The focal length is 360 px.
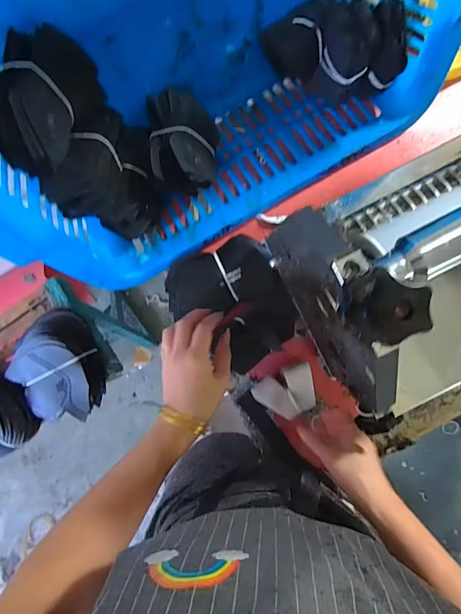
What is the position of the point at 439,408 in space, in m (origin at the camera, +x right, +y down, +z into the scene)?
(0.308, 0.149, 0.537)

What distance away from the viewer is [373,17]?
16.15 inches

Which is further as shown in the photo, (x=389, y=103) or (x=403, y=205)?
(x=389, y=103)

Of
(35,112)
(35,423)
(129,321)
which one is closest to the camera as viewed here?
(35,112)

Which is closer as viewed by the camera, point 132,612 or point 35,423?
point 132,612

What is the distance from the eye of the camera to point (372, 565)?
0.265 metres

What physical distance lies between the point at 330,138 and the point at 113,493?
497 mm

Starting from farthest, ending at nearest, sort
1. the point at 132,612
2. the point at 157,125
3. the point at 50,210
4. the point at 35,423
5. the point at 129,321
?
the point at 129,321, the point at 35,423, the point at 157,125, the point at 50,210, the point at 132,612

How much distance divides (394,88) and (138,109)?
1.103 ft

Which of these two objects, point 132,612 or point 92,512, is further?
point 92,512

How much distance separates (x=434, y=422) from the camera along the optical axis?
0.538 meters

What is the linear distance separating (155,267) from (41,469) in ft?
3.846

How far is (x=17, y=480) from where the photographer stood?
1.287 m

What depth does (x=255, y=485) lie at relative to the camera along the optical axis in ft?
1.445

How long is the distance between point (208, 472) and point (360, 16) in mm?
609

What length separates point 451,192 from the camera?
0.350 meters

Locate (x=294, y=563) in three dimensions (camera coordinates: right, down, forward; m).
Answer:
(0.042, 0.169, 0.242)

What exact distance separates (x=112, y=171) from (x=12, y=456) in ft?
4.121

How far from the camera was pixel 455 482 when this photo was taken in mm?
1323

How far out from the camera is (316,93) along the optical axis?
0.513 meters

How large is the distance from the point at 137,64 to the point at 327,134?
25.8 centimetres

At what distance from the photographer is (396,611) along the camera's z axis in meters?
0.218

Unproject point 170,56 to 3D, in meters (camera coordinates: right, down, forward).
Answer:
(-0.074, -0.308, 0.445)
